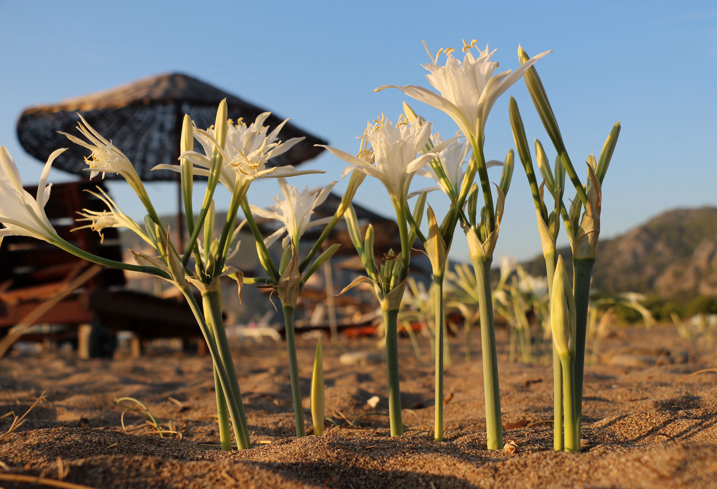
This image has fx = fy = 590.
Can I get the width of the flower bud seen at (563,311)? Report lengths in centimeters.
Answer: approx. 1.7 centimeters
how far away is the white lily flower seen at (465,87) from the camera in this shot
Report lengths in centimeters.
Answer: approx. 42.1 centimeters
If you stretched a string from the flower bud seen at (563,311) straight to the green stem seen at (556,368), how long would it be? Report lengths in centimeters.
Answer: approx. 5.3 centimeters
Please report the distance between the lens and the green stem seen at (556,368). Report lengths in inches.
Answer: approx. 16.6 inches
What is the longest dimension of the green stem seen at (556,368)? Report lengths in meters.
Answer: approx. 0.142 meters
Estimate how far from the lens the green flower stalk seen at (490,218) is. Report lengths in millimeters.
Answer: approx. 429 millimeters
